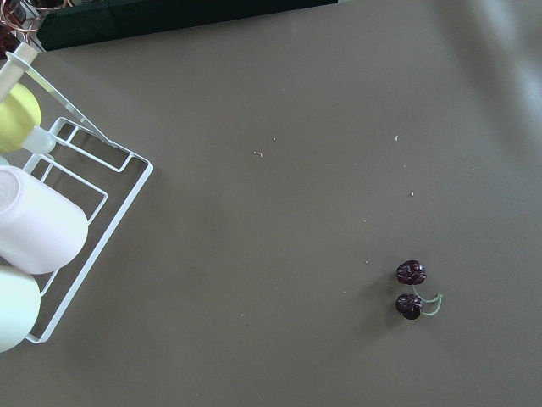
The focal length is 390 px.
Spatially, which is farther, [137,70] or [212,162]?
[137,70]

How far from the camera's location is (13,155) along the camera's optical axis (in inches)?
18.56

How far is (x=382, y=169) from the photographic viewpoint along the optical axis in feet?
1.52

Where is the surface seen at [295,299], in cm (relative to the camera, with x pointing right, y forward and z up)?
(2.7, 42.8, -10.2)

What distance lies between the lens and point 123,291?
1.420ft

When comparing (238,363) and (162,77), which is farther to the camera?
(162,77)

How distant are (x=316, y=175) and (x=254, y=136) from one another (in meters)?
0.09

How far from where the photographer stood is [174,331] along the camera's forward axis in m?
0.42

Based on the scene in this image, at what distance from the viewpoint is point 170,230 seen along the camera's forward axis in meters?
0.45

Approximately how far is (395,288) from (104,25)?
1.550 feet

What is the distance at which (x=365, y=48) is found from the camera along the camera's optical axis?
50.6 cm

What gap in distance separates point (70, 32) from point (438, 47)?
468 mm

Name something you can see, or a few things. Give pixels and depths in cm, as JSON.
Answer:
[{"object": "cup rack", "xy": [113, 225], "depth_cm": 44.5}]

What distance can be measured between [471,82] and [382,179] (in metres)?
0.17

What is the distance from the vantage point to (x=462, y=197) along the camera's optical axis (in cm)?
45.4

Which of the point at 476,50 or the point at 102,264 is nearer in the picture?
the point at 102,264

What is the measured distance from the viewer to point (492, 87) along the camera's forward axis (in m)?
0.49

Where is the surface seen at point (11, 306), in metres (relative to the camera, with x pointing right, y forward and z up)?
(-0.211, 0.318, -0.082)
